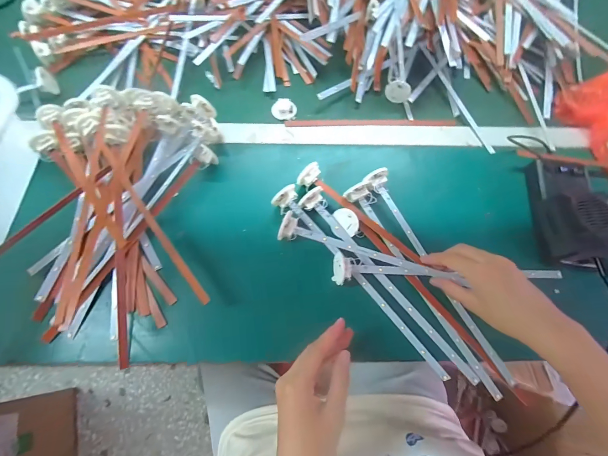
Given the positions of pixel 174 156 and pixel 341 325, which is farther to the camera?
pixel 174 156

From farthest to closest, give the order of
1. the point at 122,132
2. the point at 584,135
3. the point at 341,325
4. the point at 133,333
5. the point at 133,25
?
the point at 133,25 → the point at 584,135 → the point at 122,132 → the point at 133,333 → the point at 341,325

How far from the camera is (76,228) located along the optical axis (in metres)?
0.345

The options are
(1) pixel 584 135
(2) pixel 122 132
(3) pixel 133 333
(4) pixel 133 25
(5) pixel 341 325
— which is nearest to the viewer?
(5) pixel 341 325

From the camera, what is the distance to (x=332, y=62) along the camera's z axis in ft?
1.561

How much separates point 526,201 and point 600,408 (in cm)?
25.6

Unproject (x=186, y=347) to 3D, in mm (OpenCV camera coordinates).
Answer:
(-139, 141, 332)

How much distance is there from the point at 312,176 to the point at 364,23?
31.2cm

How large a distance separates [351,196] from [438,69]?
0.983 ft

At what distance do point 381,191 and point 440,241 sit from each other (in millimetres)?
118

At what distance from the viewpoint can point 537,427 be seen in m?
0.742

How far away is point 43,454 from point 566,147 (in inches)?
52.75

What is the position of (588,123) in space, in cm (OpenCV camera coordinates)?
(43.8, -16.1, 43.5)

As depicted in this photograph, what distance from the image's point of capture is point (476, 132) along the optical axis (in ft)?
1.460

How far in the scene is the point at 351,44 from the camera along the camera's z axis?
456 millimetres

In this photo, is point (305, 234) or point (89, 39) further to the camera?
point (89, 39)

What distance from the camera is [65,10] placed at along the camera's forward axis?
0.496 m

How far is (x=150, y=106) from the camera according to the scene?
1.216 feet

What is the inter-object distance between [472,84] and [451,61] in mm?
121

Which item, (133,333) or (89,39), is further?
(89,39)

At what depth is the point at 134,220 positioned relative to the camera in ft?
1.191

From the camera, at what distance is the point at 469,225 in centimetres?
40.3

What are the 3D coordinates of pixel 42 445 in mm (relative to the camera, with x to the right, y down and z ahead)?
(-691, 574, 745)
